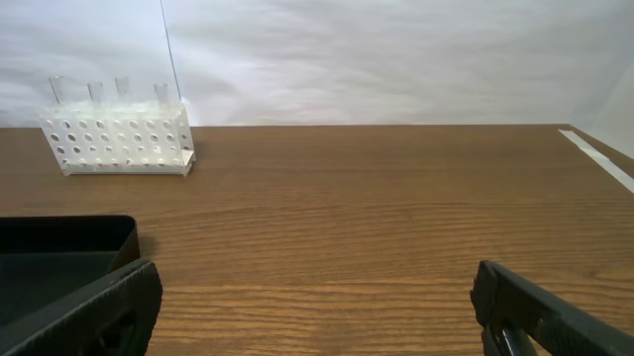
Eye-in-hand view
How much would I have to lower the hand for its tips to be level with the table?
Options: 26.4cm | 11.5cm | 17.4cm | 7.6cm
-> 17.4cm
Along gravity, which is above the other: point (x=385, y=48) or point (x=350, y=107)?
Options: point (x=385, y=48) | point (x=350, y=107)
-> point (x=385, y=48)
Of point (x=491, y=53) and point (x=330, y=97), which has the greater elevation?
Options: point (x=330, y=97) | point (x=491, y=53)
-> point (x=491, y=53)
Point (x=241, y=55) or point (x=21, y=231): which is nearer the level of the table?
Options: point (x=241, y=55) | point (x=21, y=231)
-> point (x=21, y=231)
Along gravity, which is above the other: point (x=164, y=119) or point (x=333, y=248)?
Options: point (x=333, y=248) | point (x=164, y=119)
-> point (x=164, y=119)
